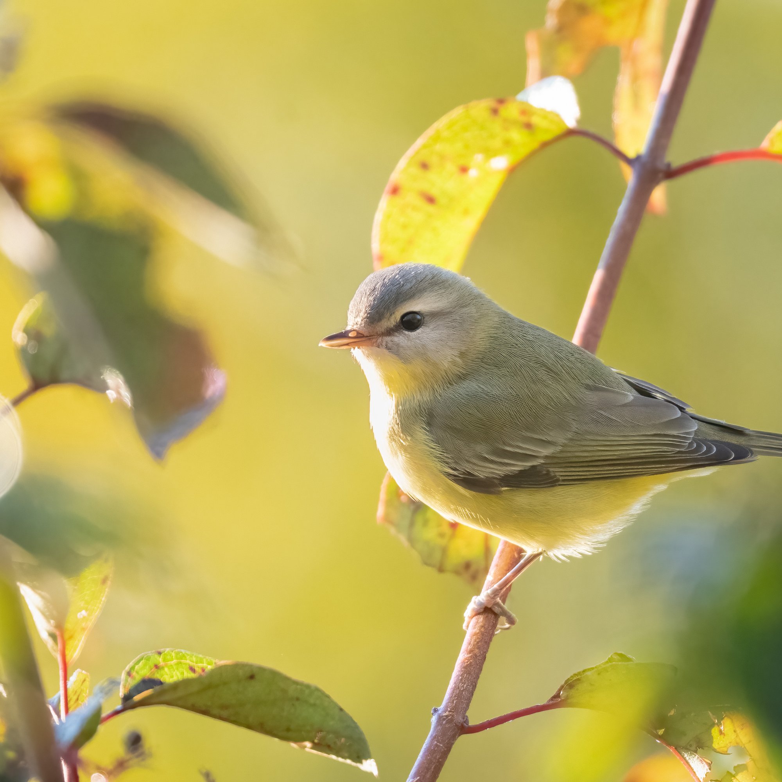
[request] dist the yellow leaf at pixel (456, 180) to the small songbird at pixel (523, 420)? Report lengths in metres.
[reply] 0.074 metres.
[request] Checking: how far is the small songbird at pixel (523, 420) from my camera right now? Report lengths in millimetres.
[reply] 326 millimetres.
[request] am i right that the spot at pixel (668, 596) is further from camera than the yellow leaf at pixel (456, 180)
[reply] Nope.
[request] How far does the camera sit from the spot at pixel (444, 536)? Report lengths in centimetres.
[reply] 30.3 centimetres.
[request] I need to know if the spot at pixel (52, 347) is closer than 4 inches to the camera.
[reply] Nope.
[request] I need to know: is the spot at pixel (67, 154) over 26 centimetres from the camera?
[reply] Nope.
